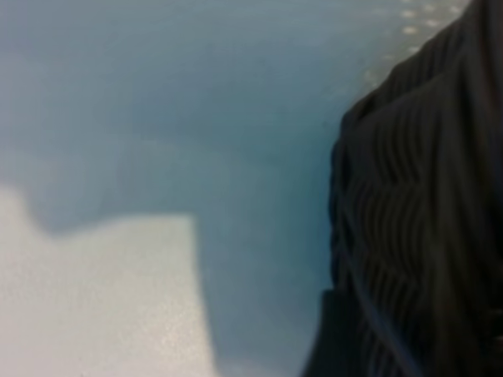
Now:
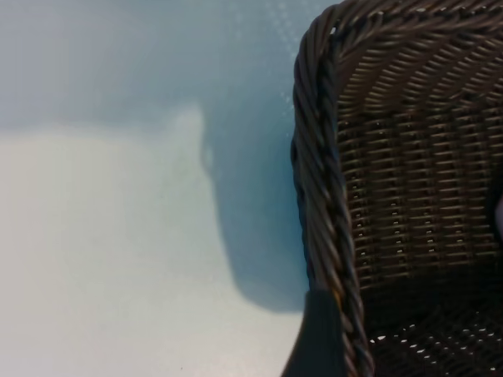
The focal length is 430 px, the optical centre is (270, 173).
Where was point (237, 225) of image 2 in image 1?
[249, 266]
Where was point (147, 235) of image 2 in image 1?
[95, 276]
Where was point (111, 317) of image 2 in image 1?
out of view
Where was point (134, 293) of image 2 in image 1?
[65, 369]
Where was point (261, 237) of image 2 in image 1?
[285, 287]
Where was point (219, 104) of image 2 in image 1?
[242, 59]
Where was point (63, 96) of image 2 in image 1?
out of view
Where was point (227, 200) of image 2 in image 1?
[237, 226]
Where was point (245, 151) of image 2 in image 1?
[276, 146]
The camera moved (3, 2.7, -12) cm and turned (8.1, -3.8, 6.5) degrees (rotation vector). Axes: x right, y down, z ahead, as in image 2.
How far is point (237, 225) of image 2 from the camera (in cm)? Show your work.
Same point in image 1: (249, 266)
Lens distortion: small
Without the rotation = (249, 266) rotated by (-8.1, 3.8, -6.5) degrees = (292, 332)
Disparity in y = 332 - 225 = 107 px
Pixels from centre = 332 - 173 = 159 px
Depth = (focal length * move down - pixels from centre * move ahead) / disparity = (430 * 2.7 - 159 * (-12)) / 107 = (1161 - (-1908)) / 107 = 3069 / 107 = 28.7 cm
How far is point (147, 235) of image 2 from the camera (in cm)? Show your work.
Same point in image 1: (95, 276)
Lens distortion: small
Without the rotation = (95, 276) rotated by (-8.1, 3.8, -6.5) degrees = (136, 358)
Disparity in y = 358 - 235 = 123 px
Pixels from centre = 358 - 173 = 185 px
Depth = (focal length * move down - pixels from centre * move ahead) / disparity = (430 * 2.7 - 185 * (-12)) / 123 = (1161 - (-2220)) / 123 = 3381 / 123 = 27.5 cm
